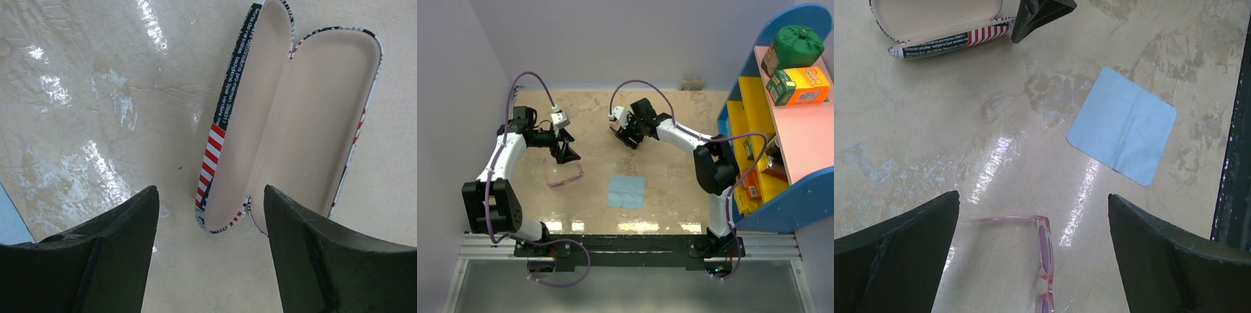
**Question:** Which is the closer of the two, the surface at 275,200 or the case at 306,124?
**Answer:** the surface at 275,200

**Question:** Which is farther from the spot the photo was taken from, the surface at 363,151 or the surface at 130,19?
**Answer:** the surface at 363,151

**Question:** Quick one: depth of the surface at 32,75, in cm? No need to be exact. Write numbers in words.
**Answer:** eighteen centimetres

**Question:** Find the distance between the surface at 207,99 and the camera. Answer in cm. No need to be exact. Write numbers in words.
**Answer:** twenty centimetres

